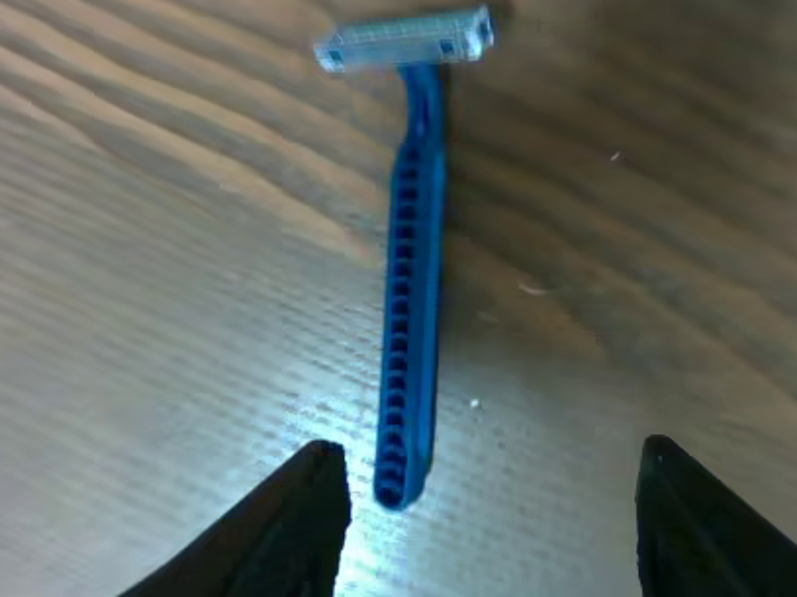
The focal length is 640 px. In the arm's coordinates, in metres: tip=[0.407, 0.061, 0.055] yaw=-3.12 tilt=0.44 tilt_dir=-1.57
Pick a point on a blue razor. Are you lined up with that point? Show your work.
Blue razor: pixel (408, 286)
Going straight down, the gripper lands at: (467, 376)
Offset right in the image ≈ -0.015 m
Offset up in the image ≈ 0.022 m
Image right, in the arm's axes = (cos(yaw), sin(yaw)) = (cos(-3.12), sin(-3.12)) = (-1.000, -0.022)
Image up, in the arm's axes = (-sin(yaw), cos(yaw)) = (0.022, -1.000)
Move = offset right * image right + offset up * image up = -0.015 * (-1.000, -0.022) + 0.022 * (0.022, -1.000) = (0.015, -0.022) m
Target = tip + move = (0.407, 0.061) + (0.015, -0.022) = (0.422, 0.039) m
Distance to move = sqrt(0.015^2 + (-0.022)^2) = 0.027 m
Lined up (within 0.02 m)? 0.027 >= 0.02, so no
